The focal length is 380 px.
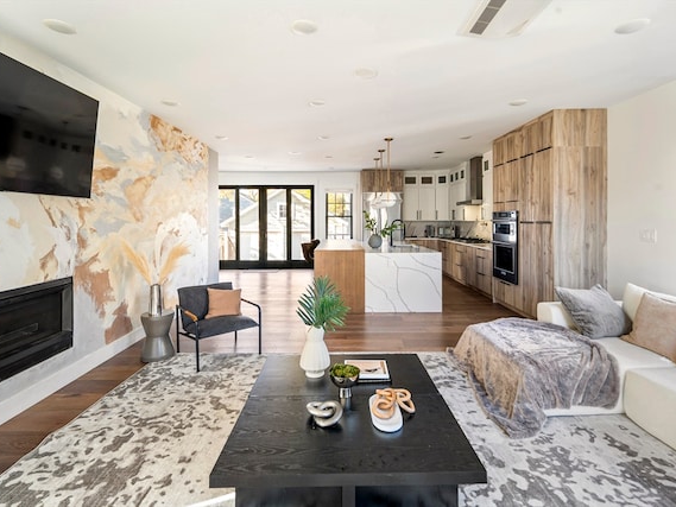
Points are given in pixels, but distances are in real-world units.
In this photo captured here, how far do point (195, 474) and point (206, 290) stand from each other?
223 centimetres

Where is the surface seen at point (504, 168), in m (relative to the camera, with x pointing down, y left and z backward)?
(-1.33, -2.59, -5.94)

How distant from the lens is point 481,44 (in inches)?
111

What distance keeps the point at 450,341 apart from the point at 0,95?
4387mm

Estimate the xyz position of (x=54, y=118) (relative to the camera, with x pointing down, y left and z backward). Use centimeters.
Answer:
(-105, 219, -299)

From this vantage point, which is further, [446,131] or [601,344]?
[446,131]

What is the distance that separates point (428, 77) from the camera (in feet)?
11.5

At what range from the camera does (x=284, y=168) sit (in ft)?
30.9

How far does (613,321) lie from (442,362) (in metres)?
1.44

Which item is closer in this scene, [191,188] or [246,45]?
[246,45]

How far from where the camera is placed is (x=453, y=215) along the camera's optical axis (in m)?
9.72

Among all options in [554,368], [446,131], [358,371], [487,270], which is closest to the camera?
[358,371]

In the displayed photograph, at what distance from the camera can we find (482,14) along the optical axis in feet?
7.77

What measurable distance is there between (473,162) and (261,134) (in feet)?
15.2

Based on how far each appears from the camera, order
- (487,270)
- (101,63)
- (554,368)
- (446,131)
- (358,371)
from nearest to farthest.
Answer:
(358,371) < (554,368) < (101,63) < (446,131) < (487,270)

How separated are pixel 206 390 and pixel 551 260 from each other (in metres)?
4.20

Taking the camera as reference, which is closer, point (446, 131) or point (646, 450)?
point (646, 450)

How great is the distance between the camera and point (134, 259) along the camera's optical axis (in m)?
4.29

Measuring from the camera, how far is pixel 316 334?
2.28 meters

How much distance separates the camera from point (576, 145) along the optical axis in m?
4.60

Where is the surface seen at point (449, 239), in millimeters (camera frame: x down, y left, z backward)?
(-348, -2718, -9282)

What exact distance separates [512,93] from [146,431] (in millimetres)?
4393

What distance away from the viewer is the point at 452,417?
185 centimetres
